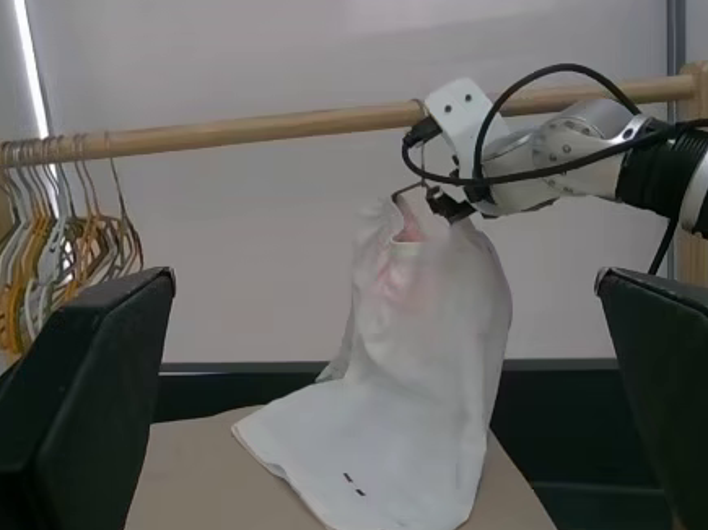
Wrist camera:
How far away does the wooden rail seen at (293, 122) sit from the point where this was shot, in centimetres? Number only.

70.1

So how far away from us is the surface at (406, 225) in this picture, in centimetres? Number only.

64.6

